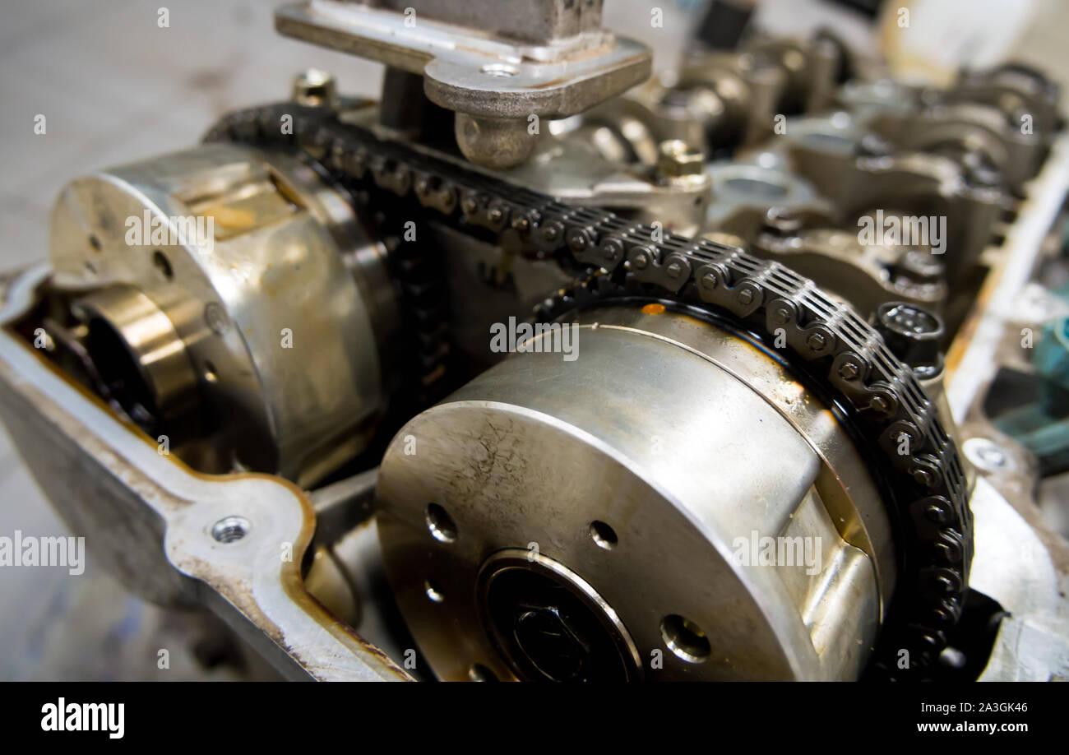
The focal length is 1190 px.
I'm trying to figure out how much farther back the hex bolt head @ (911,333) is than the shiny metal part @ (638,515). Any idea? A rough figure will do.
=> approx. 2in
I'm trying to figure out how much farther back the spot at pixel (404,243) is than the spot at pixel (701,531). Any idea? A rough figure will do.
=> approx. 4in
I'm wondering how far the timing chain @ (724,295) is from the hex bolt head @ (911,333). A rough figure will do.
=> approx. 2in
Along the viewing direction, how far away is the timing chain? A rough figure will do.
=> approx. 10in
